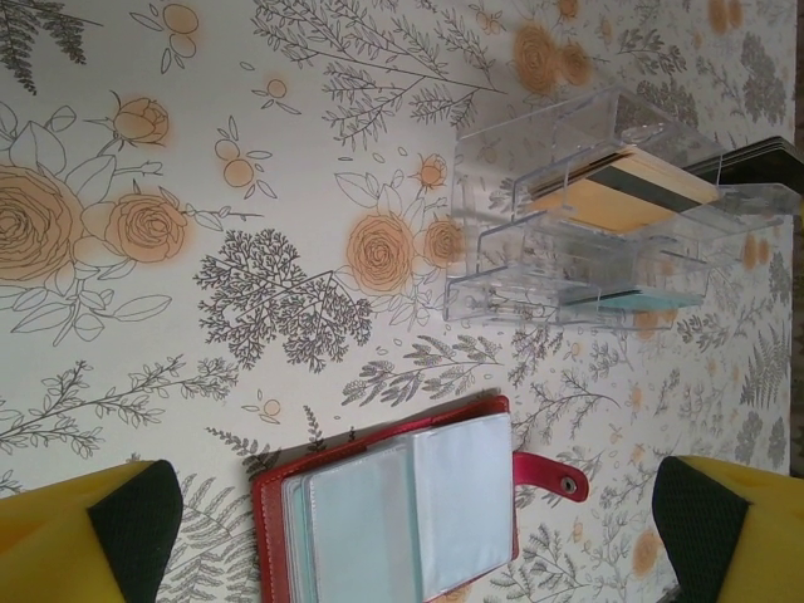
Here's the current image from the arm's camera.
estimated depth of the red leathery card holder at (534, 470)	0.30 m
lateral move to align with the red leathery card holder	right: 0.08 m
